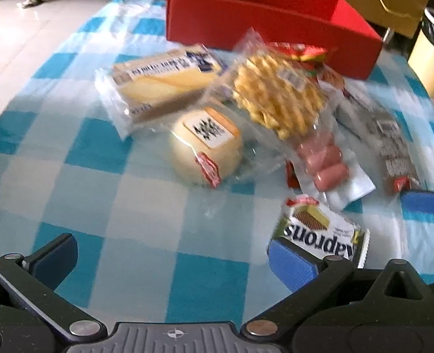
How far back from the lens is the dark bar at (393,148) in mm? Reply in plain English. The depth at the dark bar at (393,148) is 277mm.
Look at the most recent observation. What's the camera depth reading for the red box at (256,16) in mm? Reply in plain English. The z-distance from the camera to the red box at (256,16) is 317mm.
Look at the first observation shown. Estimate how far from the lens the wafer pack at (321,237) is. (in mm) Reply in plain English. The wafer pack at (321,237) sits 217mm from the camera.
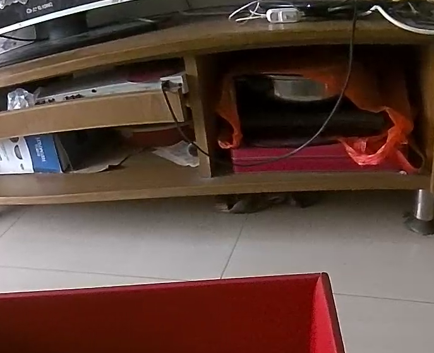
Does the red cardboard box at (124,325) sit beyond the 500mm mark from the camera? Nope
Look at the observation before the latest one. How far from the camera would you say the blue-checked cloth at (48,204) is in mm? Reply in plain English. The image puts the blue-checked cloth at (48,204) at a depth of 203mm.
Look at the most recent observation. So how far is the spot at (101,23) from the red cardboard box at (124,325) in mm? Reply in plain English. The vector from the spot at (101,23) to the red cardboard box at (124,325) has a length of 1021mm.
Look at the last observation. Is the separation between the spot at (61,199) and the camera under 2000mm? Yep
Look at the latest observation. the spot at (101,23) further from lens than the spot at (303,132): Yep
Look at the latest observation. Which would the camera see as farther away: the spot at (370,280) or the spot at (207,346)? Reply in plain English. From the camera's viewpoint, the farther of the spot at (370,280) and the spot at (207,346) is the spot at (370,280).
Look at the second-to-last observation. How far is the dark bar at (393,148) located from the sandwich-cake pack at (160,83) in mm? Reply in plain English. The real-world distance between the dark bar at (393,148) and the sandwich-cake pack at (160,83) is approximately 246mm.
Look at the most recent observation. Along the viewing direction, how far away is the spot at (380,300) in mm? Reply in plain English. The spot at (380,300) sits 721mm from the camera.
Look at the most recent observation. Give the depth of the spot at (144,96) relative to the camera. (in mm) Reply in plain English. The spot at (144,96) has a depth from the camera of 799mm.
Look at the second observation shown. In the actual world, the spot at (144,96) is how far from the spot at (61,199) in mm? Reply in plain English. The vector from the spot at (144,96) to the spot at (61,199) has a length of 314mm.
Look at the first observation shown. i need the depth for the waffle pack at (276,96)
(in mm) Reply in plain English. Seen from the camera, the waffle pack at (276,96) lies at a depth of 237mm.
